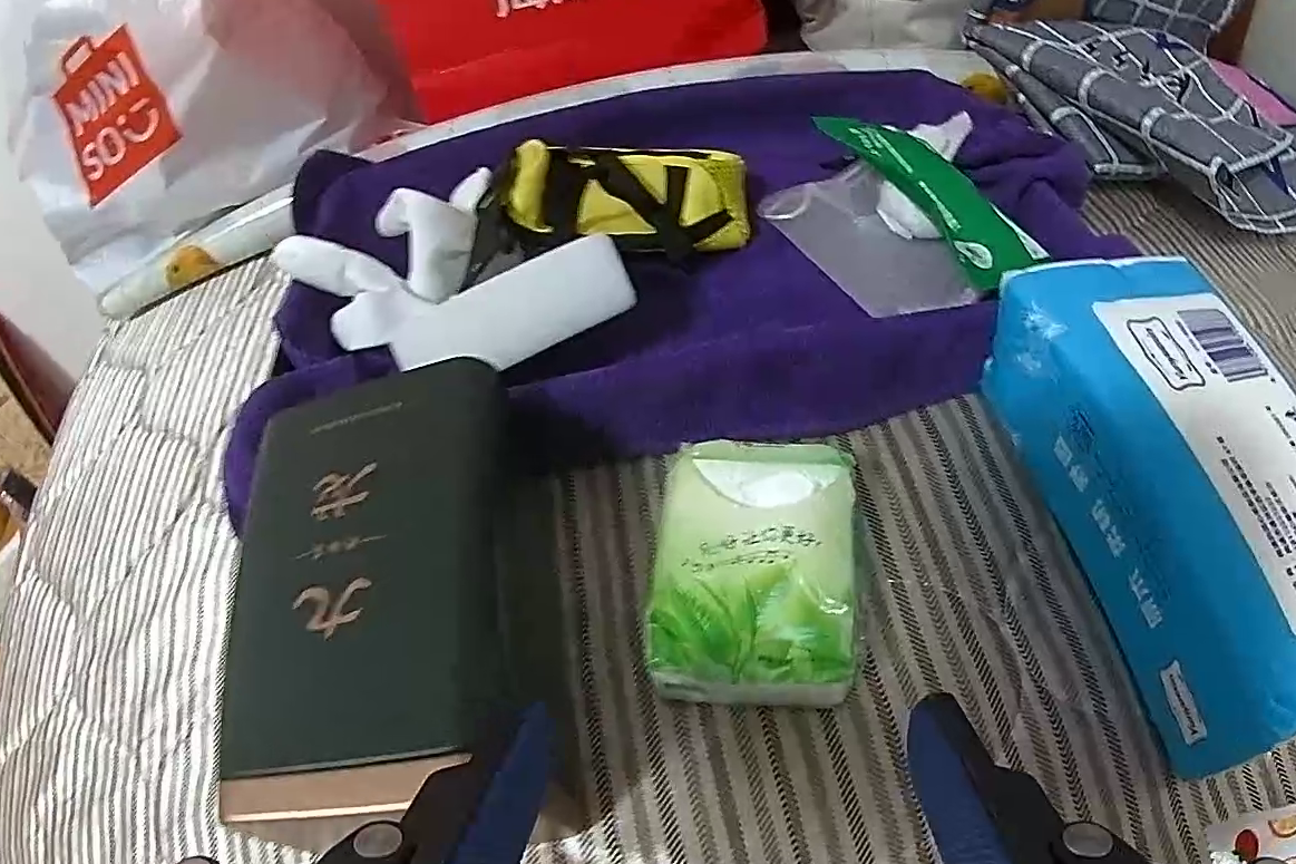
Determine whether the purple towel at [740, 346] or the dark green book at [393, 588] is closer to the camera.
dark green book
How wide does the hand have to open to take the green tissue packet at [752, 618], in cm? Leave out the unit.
5.5
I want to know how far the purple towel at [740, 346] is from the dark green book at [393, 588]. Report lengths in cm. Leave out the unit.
12.1
